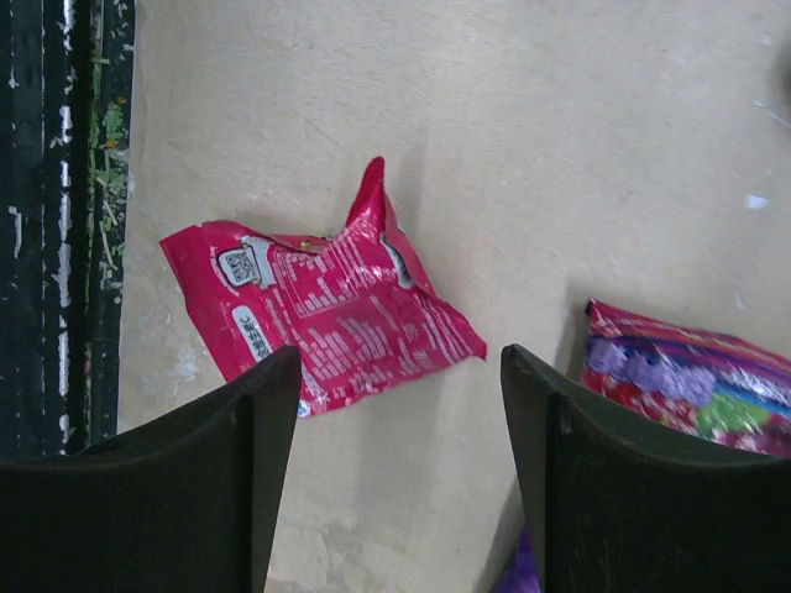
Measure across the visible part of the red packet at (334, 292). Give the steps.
Physical size ≈ 8.6 cm
Endpoints: (204, 341), (421, 261)
Size in pixels = sqrt((421 - 204)^2 + (341 - 261)^2) = 231 px
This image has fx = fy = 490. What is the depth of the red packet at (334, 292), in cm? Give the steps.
Distance from the camera = focal length * physical size / size in pixels = 490 * 8.6 / 231 = 18.2 cm
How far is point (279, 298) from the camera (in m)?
0.171
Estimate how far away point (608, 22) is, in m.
0.161
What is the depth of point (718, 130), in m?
0.168
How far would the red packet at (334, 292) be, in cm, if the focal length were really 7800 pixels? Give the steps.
Distance from the camera = focal length * physical size / size in pixels = 7800 * 8.6 / 231 = 290.4 cm
